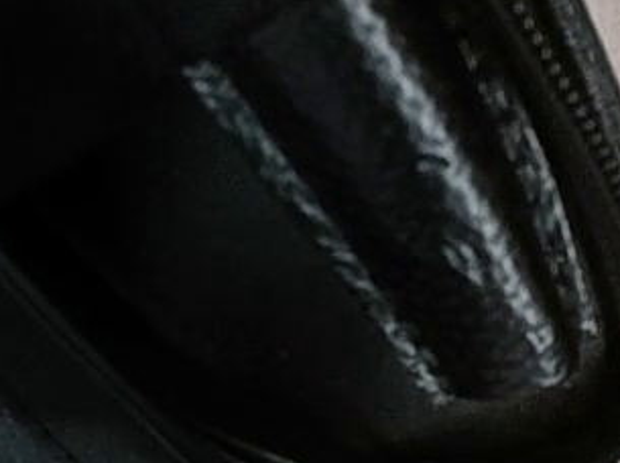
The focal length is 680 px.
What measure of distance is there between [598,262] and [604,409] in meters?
0.027

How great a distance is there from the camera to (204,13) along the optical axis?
0.072 m

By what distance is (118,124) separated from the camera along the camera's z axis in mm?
75

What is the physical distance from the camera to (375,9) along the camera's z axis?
67 mm

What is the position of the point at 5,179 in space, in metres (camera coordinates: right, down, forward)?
(-0.035, -0.006, 0.073)

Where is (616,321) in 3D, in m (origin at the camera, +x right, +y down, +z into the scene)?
(0.044, 0.013, 0.091)

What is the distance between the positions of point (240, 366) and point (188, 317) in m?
0.010

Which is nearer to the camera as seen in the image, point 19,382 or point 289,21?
point 289,21

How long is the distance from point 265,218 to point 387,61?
1.00 inches

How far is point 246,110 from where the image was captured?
76 millimetres

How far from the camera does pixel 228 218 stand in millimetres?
84

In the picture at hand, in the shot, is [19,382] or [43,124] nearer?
[43,124]

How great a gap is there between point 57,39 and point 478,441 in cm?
8.2

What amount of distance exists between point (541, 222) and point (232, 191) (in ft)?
0.124

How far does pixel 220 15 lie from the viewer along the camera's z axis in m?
0.071

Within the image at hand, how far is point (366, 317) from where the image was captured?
0.296ft

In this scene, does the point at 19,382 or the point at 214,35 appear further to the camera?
the point at 19,382

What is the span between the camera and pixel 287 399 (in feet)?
0.316

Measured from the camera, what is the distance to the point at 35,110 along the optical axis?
72 millimetres

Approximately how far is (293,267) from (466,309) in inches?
0.88

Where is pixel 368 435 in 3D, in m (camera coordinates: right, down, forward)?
(0.009, 0.031, 0.100)
